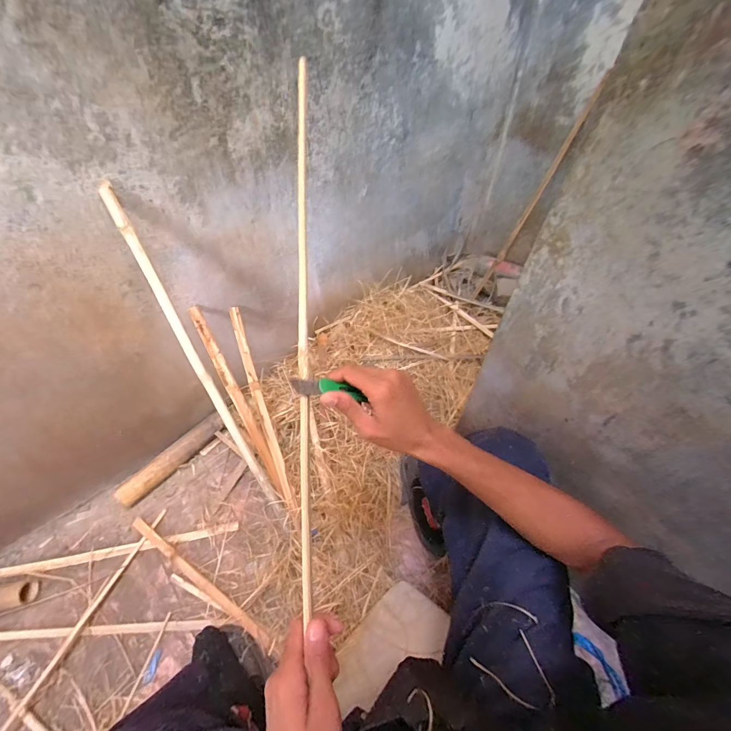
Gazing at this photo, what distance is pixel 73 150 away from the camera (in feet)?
1.83

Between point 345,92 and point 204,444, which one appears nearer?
point 345,92

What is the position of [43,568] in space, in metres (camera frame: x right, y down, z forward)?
(-0.808, 0.509, 0.893)

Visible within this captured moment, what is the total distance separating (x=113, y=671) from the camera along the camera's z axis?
0.79 metres

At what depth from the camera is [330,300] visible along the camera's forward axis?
1177mm

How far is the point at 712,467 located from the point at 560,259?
1.073ft

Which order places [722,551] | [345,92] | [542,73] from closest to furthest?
[722,551]
[345,92]
[542,73]

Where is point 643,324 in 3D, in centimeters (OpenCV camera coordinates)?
(33.9, -5.0, 43.3)

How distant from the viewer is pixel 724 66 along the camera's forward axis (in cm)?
28.7

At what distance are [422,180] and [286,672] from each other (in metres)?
1.22

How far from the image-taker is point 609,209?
393 millimetres

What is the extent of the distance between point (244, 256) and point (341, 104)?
0.41 m

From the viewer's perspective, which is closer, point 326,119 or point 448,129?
point 326,119

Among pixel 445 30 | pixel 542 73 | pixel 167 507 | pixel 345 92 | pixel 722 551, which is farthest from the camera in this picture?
pixel 542 73

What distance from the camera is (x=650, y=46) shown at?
0.32 m

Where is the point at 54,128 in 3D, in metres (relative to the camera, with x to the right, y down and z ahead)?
(-0.465, -0.354, 0.532)

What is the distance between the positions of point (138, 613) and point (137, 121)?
1.05m

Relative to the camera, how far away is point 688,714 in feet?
1.05

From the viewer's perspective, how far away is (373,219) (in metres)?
1.08

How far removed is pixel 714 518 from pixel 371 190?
99.0cm

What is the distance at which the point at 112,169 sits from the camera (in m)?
0.61

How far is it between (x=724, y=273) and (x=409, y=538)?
0.83 metres
